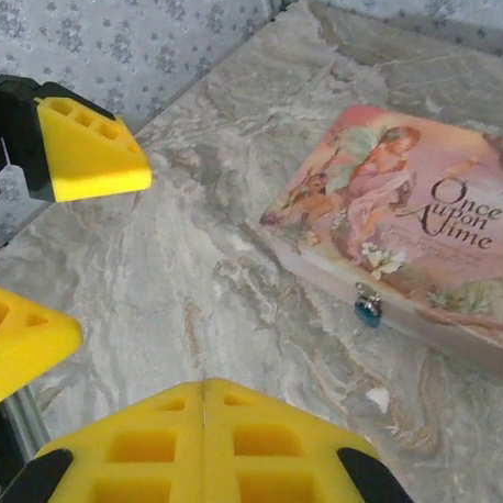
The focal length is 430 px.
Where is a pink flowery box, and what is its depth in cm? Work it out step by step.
Position in the image: (411, 216)
Edge pixels: (394, 327), (443, 126)
Size in the image = sqrt((443 - 394)^2 + (327 - 126)^2) = 207 px
True size: about 19.4 cm
Depth = focal length * true size / size in the image = 430 * 19.4 / 207 = 40.3 cm
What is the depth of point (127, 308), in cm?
53.3
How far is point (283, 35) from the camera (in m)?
0.70
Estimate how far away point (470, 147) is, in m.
0.38
